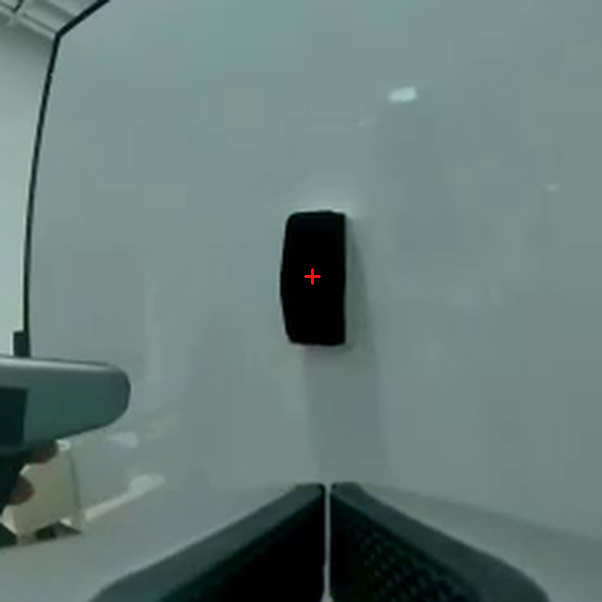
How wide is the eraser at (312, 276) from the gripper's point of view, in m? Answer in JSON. {"answer_m": 0.054}
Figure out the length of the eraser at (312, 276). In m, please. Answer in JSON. {"answer_m": 0.111}
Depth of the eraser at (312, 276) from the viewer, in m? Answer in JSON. {"answer_m": 0.317}
